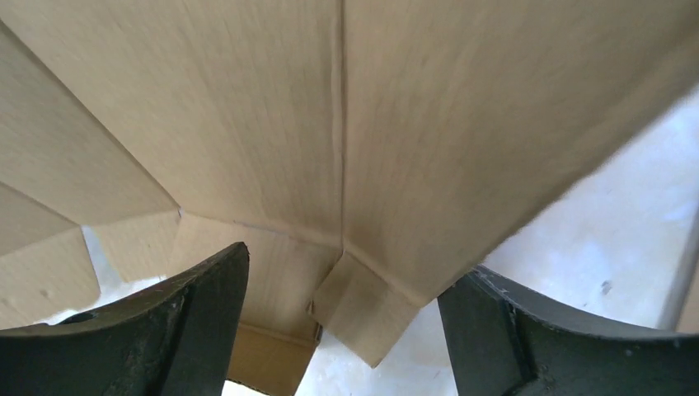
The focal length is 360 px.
Has the surface at (x=125, y=378) got more than 20 centimetres of space between it and the camera? Reply YES or NO.
NO.
Distance of the surface at (x=395, y=361) from the lens?
Looks like 17.2 centimetres.
How far away from the viewer does the surface at (x=189, y=365) sit?
It's roughly 9.2 centimetres from the lens.
I need the actual distance from the surface at (x=289, y=251) to the surface at (x=93, y=292), not the on-screen one.
Roughly 14.1 centimetres in a straight line.
Is the surface at (x=289, y=251) farther from the camera than the surface at (x=93, y=292)? Reply YES or NO.
NO.
